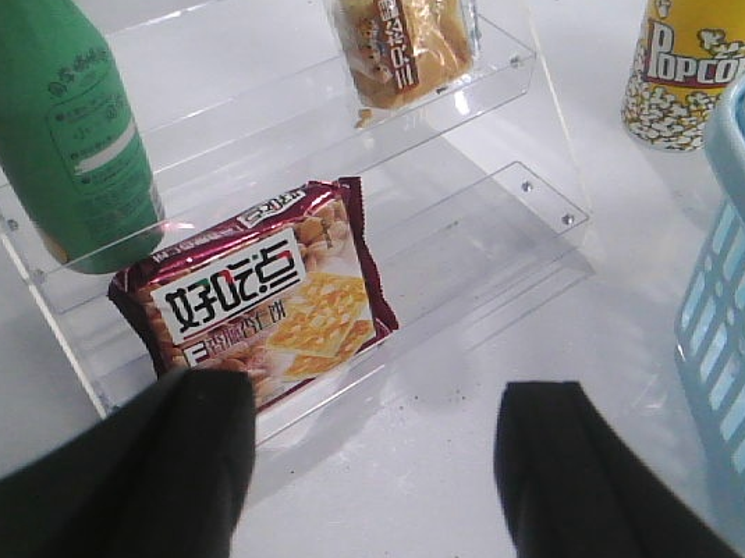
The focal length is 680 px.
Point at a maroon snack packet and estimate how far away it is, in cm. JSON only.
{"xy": [270, 295], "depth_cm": 37.6}
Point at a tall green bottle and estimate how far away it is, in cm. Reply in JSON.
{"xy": [39, 80], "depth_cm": 28.6}
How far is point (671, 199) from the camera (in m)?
0.556
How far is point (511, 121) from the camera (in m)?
0.622
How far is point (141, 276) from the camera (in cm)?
34.4
